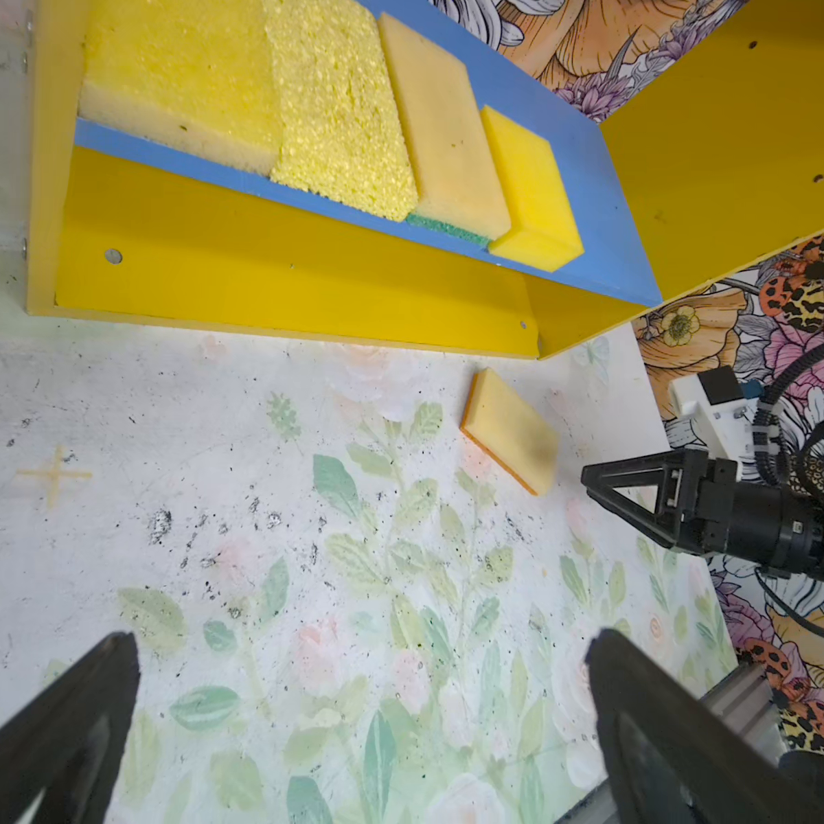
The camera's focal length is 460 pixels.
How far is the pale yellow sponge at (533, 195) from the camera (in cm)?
30.4
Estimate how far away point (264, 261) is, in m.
0.349
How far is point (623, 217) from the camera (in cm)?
45.7
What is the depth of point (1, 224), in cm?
26.4
